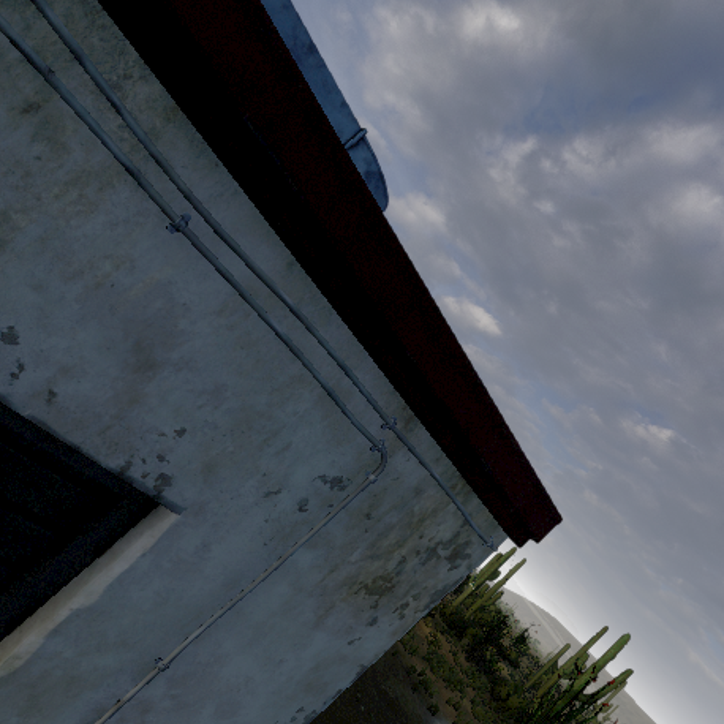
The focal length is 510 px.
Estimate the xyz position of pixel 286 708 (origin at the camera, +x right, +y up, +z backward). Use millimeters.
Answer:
(-337, -1571, -2255)

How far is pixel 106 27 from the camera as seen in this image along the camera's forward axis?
1096 millimetres

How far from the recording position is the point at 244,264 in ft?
4.60

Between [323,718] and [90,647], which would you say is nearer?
[90,647]

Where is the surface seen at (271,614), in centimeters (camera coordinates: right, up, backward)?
(-35, -99, -197)

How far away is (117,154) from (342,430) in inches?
40.8

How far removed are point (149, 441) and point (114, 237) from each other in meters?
0.58

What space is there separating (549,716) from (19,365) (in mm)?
31190

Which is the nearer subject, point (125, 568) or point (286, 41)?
point (125, 568)

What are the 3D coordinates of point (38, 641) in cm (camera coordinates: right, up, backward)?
(-100, -87, -159)

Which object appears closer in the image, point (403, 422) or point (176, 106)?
point (176, 106)

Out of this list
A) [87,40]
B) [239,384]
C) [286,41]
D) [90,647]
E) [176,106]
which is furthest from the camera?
[286,41]

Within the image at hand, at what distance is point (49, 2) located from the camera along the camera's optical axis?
41.2 inches

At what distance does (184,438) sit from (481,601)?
135 feet

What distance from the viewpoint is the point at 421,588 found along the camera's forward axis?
2.33 metres

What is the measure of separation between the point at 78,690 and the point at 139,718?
1.02 feet

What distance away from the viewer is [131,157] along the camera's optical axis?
1.20m

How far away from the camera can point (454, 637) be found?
27.4m

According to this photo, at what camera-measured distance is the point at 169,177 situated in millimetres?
1236

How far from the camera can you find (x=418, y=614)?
240cm

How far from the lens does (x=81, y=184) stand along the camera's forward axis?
1182 mm

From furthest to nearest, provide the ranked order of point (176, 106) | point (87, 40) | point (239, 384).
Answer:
1. point (239, 384)
2. point (176, 106)
3. point (87, 40)

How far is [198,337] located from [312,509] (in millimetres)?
790
